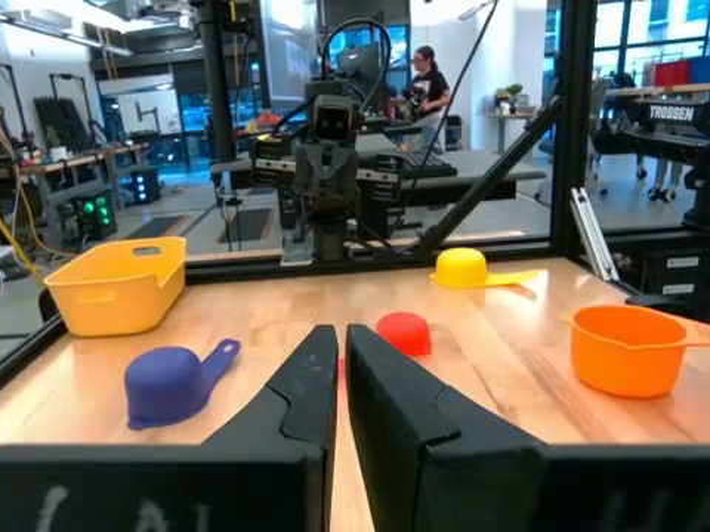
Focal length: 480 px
### A hand reaching in from which edge of the photo is more likely to knock the orange cup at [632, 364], left or right? Format: JSON
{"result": "right"}

### From the camera's perspective, if the gripper moves sideways to knock the orange cup aside, is the gripper side closest to the orange cup its right or left? Format: JSON
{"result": "right"}

### If a plan requires the orange handle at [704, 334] to be left of the gripper in the camera view, is that requirement met? Format: JSON
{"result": "no"}

### Measuring x from the photo's centre, increasing to the left, is the orange handle's horizontal error positive or negative? Format: JSON
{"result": "negative"}

